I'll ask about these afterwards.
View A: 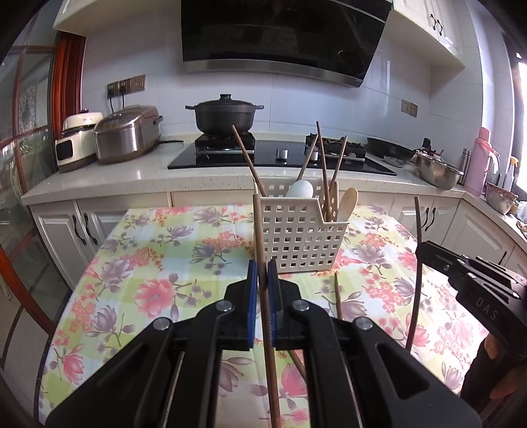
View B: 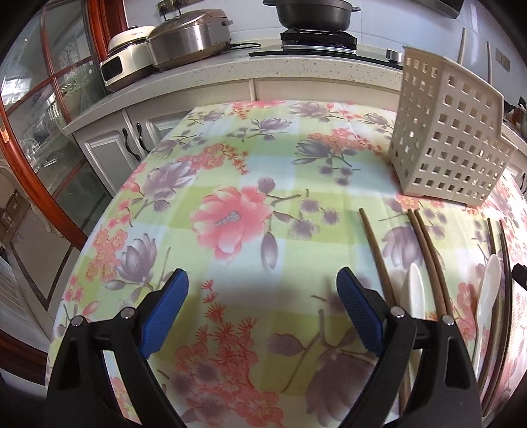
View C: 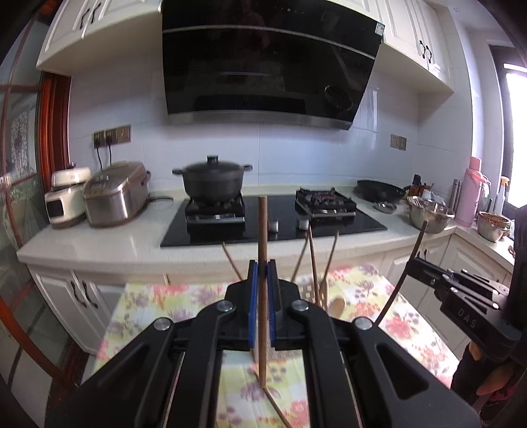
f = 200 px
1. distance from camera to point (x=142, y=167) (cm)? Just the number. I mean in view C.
76.5
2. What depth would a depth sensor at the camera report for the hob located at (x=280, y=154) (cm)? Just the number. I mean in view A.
60.8
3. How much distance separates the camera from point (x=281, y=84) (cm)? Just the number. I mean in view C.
72.9
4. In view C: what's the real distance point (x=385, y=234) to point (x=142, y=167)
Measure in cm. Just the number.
102.4
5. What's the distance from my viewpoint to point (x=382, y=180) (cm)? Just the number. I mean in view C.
121.4
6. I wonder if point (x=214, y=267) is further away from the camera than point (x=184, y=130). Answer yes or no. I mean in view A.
No
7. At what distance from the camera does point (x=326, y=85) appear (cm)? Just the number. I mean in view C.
74.1
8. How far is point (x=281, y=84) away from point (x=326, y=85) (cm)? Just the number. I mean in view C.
20.9
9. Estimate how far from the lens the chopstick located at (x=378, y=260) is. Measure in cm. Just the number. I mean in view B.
13.8
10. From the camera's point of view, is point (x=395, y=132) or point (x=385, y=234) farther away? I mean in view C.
point (x=395, y=132)
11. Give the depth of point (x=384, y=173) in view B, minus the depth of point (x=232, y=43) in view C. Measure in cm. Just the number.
-34.8
